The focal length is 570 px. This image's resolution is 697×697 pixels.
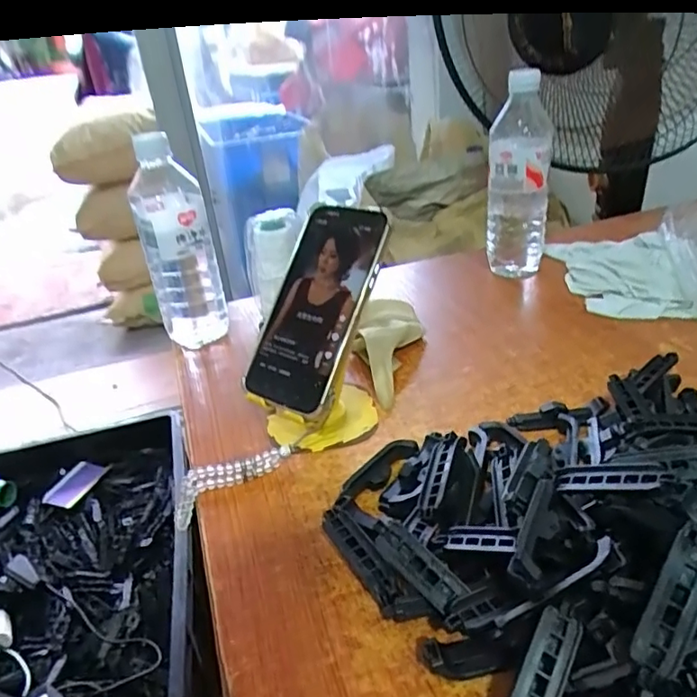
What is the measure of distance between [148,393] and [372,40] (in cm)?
114.8

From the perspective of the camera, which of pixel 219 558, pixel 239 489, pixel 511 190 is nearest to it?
pixel 219 558

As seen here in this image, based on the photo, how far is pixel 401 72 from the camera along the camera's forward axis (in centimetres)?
157.7

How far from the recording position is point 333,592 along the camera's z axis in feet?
1.088

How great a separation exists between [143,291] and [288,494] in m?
1.784

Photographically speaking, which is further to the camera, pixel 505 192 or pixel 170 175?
pixel 505 192

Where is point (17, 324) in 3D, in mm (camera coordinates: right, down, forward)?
(-1297, -94, 2216)

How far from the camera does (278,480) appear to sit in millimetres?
415

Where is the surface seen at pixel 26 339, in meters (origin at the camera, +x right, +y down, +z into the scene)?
(-1.221, -0.036, 2.145)

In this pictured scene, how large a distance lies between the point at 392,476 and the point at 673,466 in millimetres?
176

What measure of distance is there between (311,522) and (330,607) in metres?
0.063

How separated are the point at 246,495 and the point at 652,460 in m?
0.260

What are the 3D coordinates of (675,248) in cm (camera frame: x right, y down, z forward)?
(35.5, -10.9, 61.3)

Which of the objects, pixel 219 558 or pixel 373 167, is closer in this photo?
pixel 219 558

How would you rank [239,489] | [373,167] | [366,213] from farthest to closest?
[373,167] → [366,213] → [239,489]

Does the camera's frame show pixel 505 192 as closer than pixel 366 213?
No

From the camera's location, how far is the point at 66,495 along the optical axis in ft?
2.993

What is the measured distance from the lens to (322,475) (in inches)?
16.35

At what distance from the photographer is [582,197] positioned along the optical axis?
145.9 centimetres

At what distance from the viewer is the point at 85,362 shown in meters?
2.028

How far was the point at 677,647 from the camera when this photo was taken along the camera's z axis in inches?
9.40

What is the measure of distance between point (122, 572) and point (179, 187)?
0.532 m

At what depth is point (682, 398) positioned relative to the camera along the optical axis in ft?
1.431
